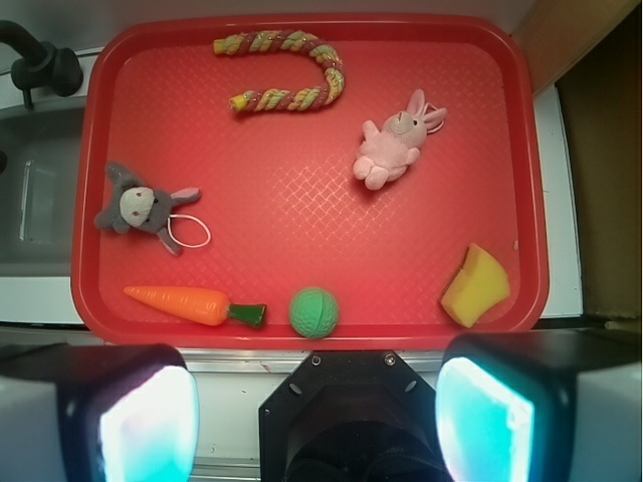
- the grey plush animal depth from viewpoint: 27 centimeters
- the green sponge physical width: 4 centimeters
- the pale green ball est. width: 4 centimeters
- d(the toy carrot located at (186, 303), the pink bunny located at (394, 149)): 21 centimeters
- the pale green ball depth estimate: 24 centimeters
- the toy carrot z-depth: 27 centimeters
